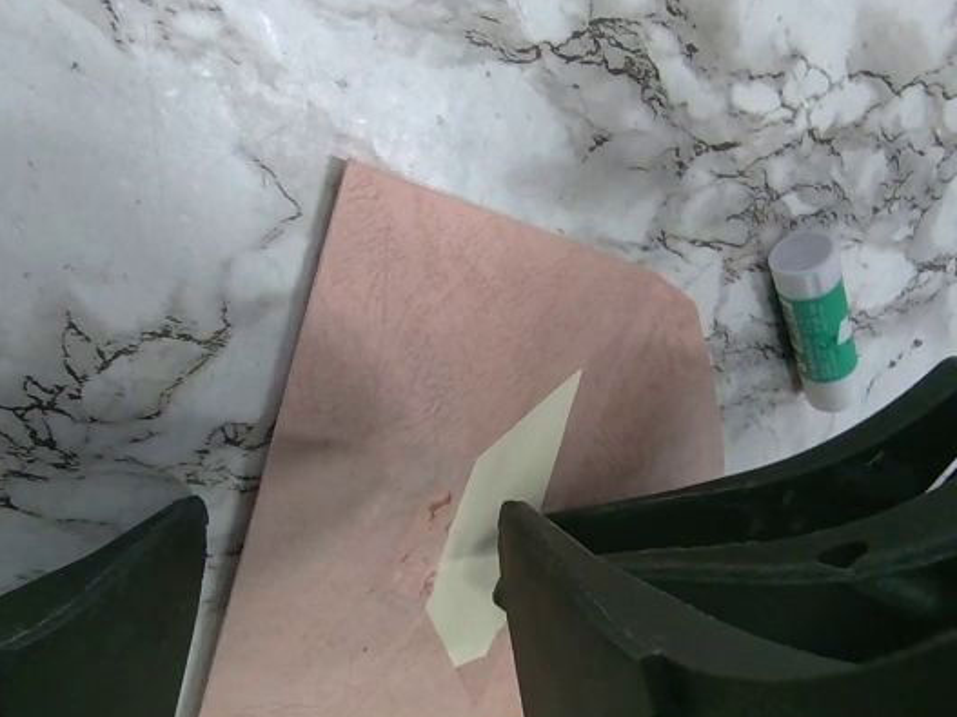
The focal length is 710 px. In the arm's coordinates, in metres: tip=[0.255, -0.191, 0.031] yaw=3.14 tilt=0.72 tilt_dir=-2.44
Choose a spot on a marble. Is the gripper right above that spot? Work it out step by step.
Marble: pixel (68, 182)
Spot straight below the gripper: (307, 480)
Error right in the picture ≈ -0.040 m
Error up in the picture ≈ 0.067 m
Picture right, in the arm's axes = (cos(yaw), sin(yaw)) = (cos(3.14), sin(3.14)) = (-1.000, 0.002)
Picture up, in the arm's axes = (-sin(yaw), cos(yaw)) = (-0.002, -1.000)
Move = error right × picture right + error up × picture up = -0.040 × (-1.000, 0.002) + 0.067 × (-0.002, -1.000) = (0.040, -0.067) m
Target = tip + move = (0.255, -0.191) + (0.040, -0.067) = (0.295, -0.258) m
Length of the move = √(0.040² + (-0.067)²) = 0.078 m
Lined up (within 0.02 m)? 0.078 ≥ 0.02, so no
